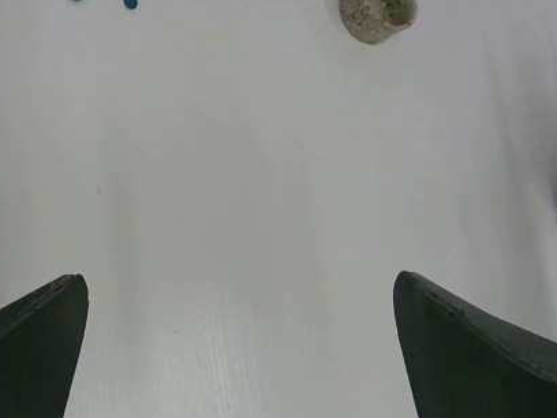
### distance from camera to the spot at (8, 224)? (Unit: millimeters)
About 346 millimeters

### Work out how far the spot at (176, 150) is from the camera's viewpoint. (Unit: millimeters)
About 420 millimeters

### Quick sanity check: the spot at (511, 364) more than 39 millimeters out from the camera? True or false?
True

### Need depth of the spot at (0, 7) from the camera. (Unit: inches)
About 14.8 inches

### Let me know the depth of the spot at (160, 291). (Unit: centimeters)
About 38.7 centimeters

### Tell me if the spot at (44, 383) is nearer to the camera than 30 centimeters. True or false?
True

